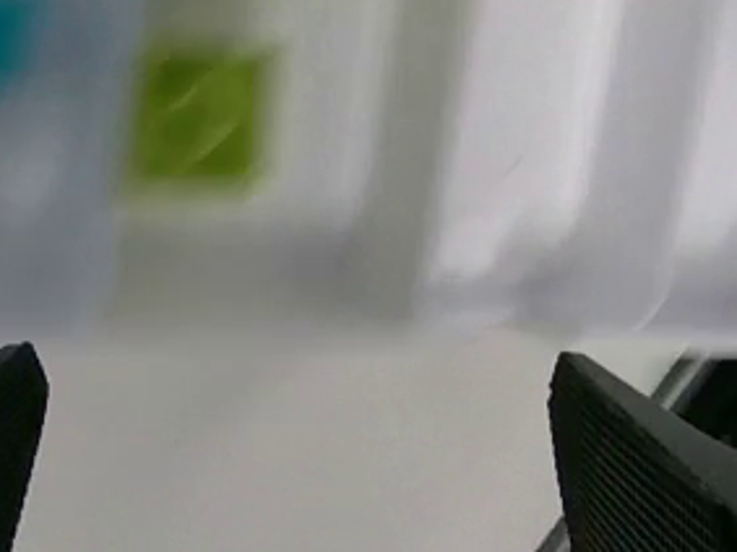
**Question:** Depth comparison between the spot at 397,386 and the spot at 209,55: which is farther?
**Answer:** the spot at 397,386

**Question:** what is distance of the spot at 227,35 to the camera
**Answer:** 22.5 centimeters

**Question:** Estimate the distance between the camera and the spot at 389,227.
**Answer:** 24.7 centimeters

**Question:** Which lies at the greater depth: the spot at 540,102 or the spot at 347,40?
**Answer:** the spot at 540,102

**Question:** What depth would a depth sensor at the camera report for the spot at 589,352?
**Answer:** 32.7 centimeters

